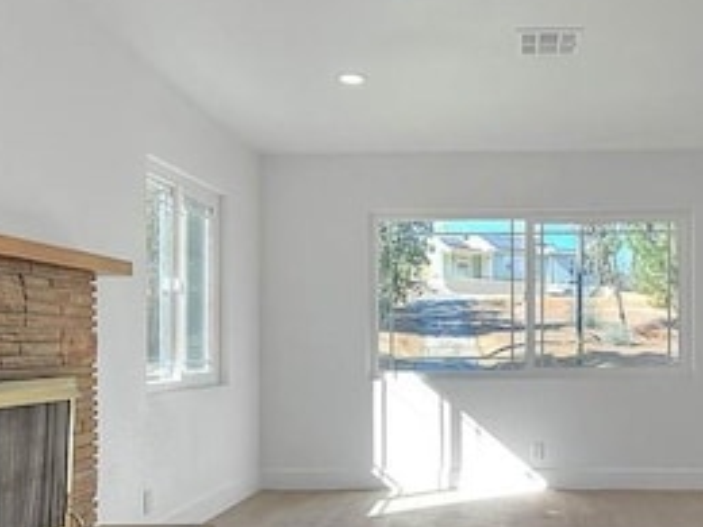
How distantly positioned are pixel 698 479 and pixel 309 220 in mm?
3580

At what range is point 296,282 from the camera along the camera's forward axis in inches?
265

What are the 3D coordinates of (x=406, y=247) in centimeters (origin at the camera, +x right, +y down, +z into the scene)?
(46, -12, 672)

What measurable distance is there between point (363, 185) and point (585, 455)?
2.68 m

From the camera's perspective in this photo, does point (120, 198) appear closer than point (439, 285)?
Yes

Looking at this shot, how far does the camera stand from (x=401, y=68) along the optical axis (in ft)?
15.1

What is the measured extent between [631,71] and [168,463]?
335 cm

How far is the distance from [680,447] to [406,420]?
6.88 feet

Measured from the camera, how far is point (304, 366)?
21.8 ft

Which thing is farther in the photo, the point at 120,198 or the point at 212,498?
the point at 212,498

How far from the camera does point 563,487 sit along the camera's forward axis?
6.22 m

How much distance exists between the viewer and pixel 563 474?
6237 millimetres

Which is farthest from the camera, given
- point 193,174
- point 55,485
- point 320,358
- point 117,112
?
point 320,358

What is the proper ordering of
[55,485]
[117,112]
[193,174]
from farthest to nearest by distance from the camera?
1. [193,174]
2. [117,112]
3. [55,485]

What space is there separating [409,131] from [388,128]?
0.52 ft

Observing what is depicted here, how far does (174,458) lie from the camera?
5.09 m

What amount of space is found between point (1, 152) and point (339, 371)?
138 inches

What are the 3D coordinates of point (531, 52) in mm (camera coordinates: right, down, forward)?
(907, -1042, 4226)

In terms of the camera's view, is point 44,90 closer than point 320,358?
Yes

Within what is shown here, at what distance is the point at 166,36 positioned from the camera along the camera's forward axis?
4320mm

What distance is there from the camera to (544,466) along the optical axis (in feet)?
20.6

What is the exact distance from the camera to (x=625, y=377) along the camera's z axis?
6.22 metres

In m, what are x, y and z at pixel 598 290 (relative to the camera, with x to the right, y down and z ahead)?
(1.94, 0.21, 6.44)
